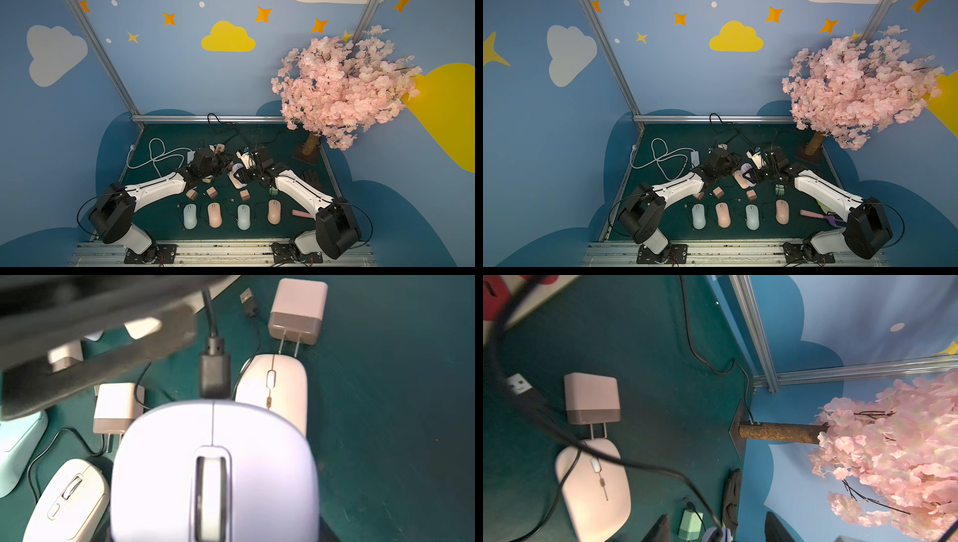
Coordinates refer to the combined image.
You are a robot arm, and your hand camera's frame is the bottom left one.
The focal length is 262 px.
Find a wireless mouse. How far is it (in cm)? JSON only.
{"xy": [213, 507], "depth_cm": 6.7}
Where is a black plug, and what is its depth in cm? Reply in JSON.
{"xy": [214, 376], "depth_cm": 9.2}
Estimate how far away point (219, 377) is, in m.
0.09
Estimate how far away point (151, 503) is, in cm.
6.9
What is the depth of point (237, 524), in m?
0.07
